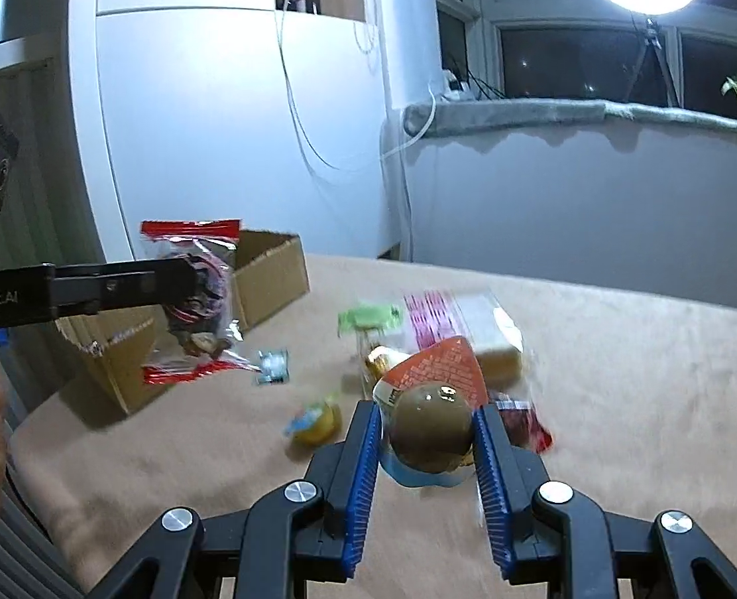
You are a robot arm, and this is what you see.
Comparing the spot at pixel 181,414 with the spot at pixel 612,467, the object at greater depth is the spot at pixel 181,414.
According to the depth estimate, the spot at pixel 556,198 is 28 inches from the camera.
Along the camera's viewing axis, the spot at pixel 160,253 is 7 inches out.
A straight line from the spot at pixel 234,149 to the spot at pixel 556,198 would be 23 inches long.
